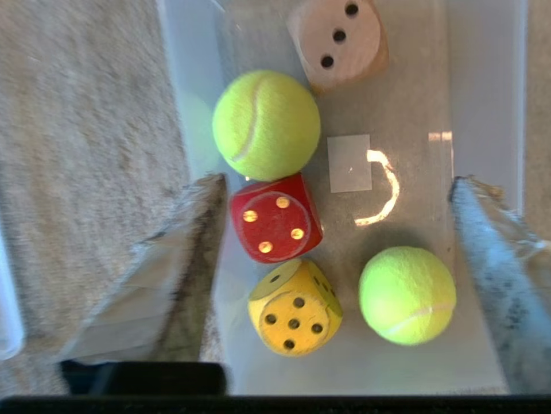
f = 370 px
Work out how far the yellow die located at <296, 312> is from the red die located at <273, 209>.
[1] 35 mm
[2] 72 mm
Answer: 2
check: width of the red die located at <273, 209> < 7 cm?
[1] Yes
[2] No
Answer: 1
